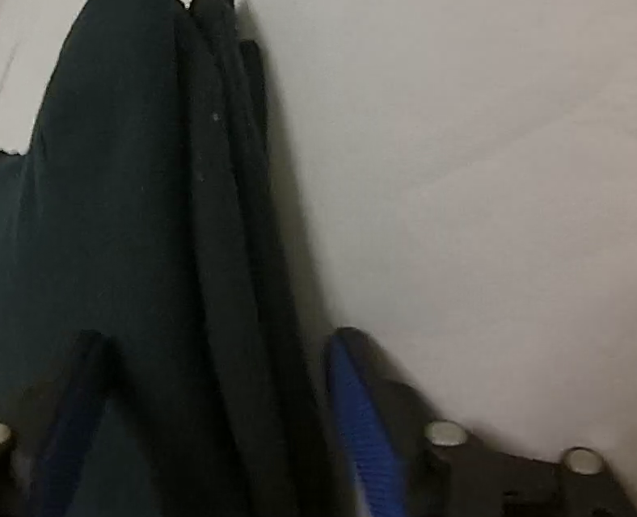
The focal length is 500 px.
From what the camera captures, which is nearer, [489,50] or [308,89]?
[489,50]

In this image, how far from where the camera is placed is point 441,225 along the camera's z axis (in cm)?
11.2

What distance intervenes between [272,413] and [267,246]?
4.5 centimetres

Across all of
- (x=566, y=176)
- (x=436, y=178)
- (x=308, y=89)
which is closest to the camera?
(x=566, y=176)

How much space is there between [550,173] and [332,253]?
0.061 m

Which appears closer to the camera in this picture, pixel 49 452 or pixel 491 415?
pixel 49 452

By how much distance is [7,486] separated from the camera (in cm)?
6.5

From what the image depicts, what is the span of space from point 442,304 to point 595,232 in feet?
0.123

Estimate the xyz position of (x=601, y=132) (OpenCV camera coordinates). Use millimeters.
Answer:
(59, -23, 87)

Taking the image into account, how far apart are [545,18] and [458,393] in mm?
85

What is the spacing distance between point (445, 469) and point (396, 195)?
6.7 centimetres

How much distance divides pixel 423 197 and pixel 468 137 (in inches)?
0.70

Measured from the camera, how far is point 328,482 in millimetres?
121

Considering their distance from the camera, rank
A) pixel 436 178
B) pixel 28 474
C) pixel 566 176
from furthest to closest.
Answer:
pixel 436 178 > pixel 566 176 > pixel 28 474

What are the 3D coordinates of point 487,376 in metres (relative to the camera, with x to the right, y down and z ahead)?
(0.036, 0.025, 0.098)

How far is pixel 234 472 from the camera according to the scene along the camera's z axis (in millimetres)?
114

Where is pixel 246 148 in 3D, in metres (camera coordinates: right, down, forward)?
(-0.021, -0.032, 0.143)

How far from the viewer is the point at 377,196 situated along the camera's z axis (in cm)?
12.5

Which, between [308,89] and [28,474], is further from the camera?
[308,89]

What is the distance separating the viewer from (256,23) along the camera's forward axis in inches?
6.78

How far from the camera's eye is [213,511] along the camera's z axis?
0.107 meters

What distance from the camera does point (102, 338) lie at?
12.0 cm

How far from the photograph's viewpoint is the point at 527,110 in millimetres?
99
